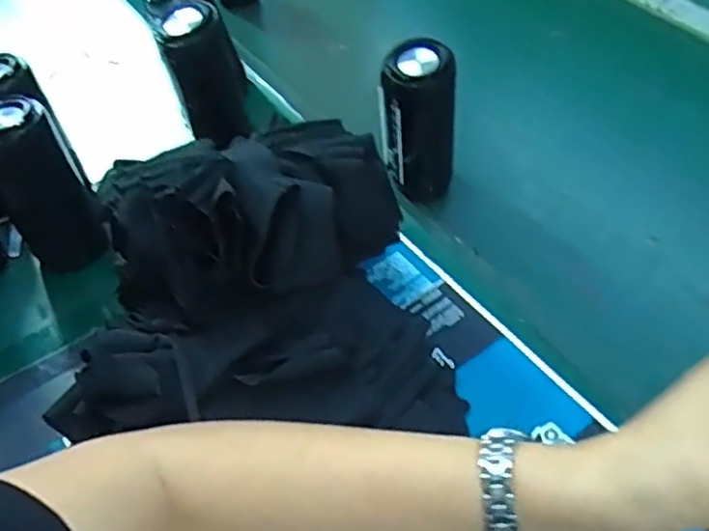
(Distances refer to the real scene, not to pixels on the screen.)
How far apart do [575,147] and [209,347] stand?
16.88 inches

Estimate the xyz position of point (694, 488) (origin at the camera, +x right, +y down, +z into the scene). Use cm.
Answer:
(13.0, 8.5, 25.6)

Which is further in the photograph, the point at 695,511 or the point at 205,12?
the point at 205,12

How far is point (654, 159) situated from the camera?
25.74 inches

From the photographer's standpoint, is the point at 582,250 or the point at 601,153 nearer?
the point at 582,250

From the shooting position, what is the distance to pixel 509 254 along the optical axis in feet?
1.95

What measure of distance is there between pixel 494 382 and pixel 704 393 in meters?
0.24

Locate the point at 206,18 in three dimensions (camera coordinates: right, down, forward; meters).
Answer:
(-0.127, -0.212, 0.576)

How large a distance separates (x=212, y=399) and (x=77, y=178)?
0.879ft

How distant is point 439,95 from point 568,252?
179mm

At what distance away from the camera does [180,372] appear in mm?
427

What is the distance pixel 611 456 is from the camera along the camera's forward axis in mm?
271

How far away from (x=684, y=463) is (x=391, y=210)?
269 mm

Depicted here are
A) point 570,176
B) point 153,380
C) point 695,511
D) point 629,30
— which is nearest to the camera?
point 695,511

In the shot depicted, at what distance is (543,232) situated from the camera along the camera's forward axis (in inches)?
23.85

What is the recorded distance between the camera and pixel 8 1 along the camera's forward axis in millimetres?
853

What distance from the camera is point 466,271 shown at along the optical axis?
58.1 centimetres

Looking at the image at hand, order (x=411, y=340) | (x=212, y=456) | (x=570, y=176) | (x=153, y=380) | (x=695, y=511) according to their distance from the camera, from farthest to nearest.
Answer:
(x=570, y=176), (x=411, y=340), (x=153, y=380), (x=212, y=456), (x=695, y=511)

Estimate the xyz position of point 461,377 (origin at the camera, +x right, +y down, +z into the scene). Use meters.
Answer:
(0.082, 0.086, 0.515)

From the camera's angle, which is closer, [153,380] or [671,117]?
[153,380]

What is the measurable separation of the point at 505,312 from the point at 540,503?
283 millimetres

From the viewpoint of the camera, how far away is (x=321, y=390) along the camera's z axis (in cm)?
44.5

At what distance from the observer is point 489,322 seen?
1.765 feet
